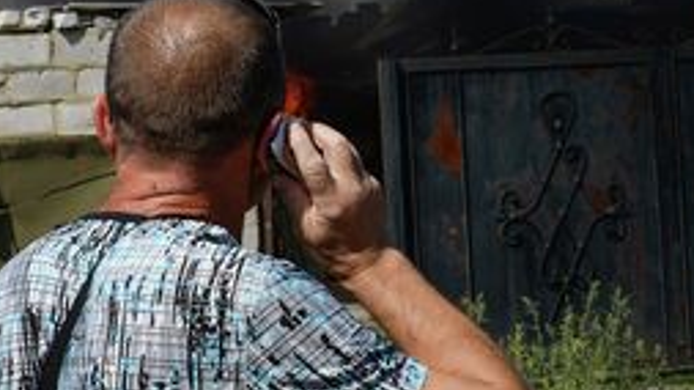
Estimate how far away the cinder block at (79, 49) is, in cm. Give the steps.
Edge pixels: (54, 45), (109, 45)
Real size ≈ 34.8 cm
Apparent size = 109 − 54 = 55 px
Focal length ≈ 1910 px
Distance = focal length × real size ÷ apparent size = 1910 × 34.8 ÷ 55 = 1208.5 cm
